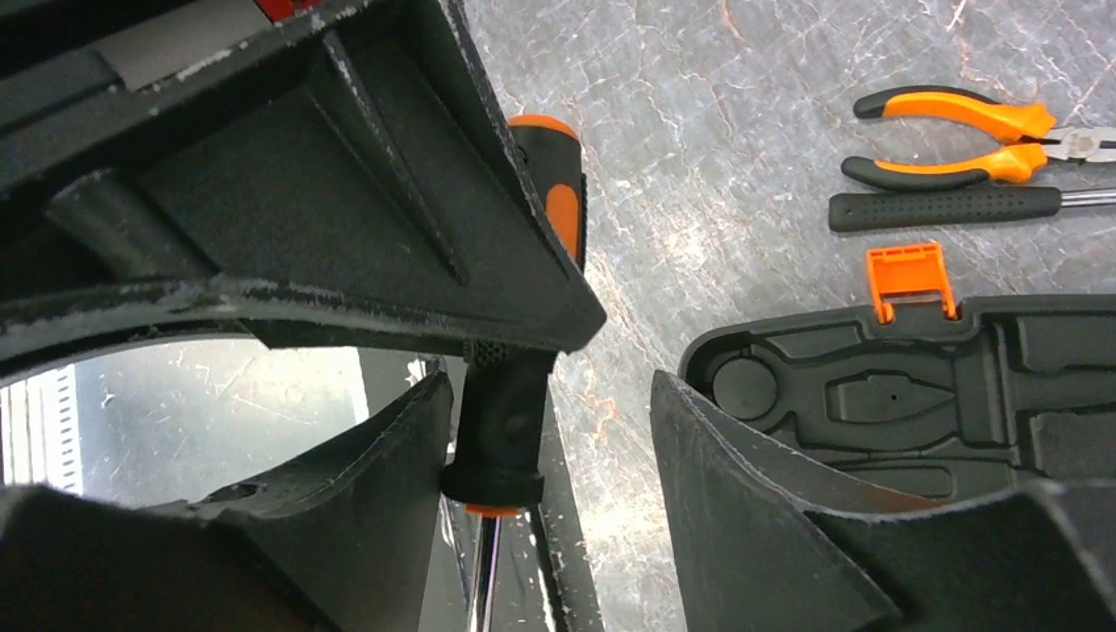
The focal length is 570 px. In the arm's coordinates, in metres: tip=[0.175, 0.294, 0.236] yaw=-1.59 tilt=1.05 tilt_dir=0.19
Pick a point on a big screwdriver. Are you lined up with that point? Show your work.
Big screwdriver: at (490, 477)
Where the gripper would land if lowered vertically: (550, 383)
Gap right in the image ≈ -0.008 m
Gap up in the image ≈ -0.022 m
Image right, in the arm's axes = (cos(yaw), sin(yaw)) = (cos(-1.59), sin(-1.59)) = (-0.019, -1.000)
Image up, in the arm's axes = (-sin(yaw), cos(yaw)) = (1.000, -0.019)
Move = gap right × image right + gap up × image up = -0.008 × (-0.019, -1.000) + (-0.022) × (1.000, -0.019) = (-0.022, 0.008) m
Target = tip + move = (0.175, 0.294) + (-0.022, 0.008) = (0.153, 0.302) m
Distance to move = √((-0.022)² + 0.008²) = 0.023 m
Lined up (within 0.02 m)? 0.023 ≥ 0.02, so no
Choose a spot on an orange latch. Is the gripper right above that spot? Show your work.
Orange latch: at (908, 275)
Where the gripper would land if lowered vertically: (550, 383)
Gap right in the image ≈ 0.131 m
Gap up in the image ≈ 0.062 m
Image right, in the arm's axes = (cos(yaw), sin(yaw)) = (cos(-1.59), sin(-1.59)) = (-0.019, -1.000)
Image up, in the arm's axes = (-sin(yaw), cos(yaw)) = (1.000, -0.019)
Move = gap right × image right + gap up × image up = 0.131 × (-0.019, -1.000) + 0.062 × (1.000, -0.019) = (0.060, -0.132) m
Target = tip + move = (0.175, 0.294) + (0.060, -0.132) = (0.235, 0.162) m
Distance to move = √(0.060² + (-0.132)²) = 0.145 m
Lined up (within 0.02 m)? 0.145 ≥ 0.02, so no
